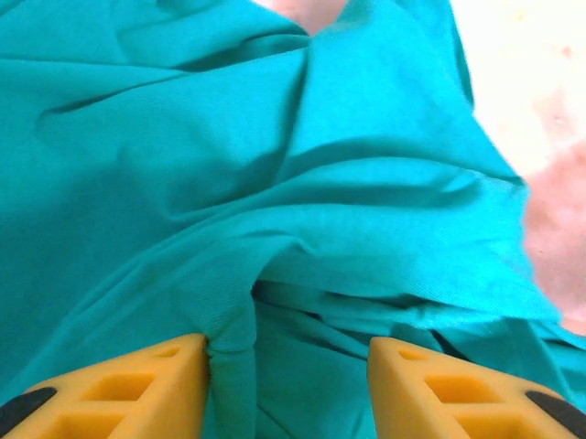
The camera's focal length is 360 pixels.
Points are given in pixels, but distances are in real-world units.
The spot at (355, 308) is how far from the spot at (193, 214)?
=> ~6.1 cm
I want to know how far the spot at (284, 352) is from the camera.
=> ~10.8 cm
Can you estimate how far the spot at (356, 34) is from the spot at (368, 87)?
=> ~1.9 cm
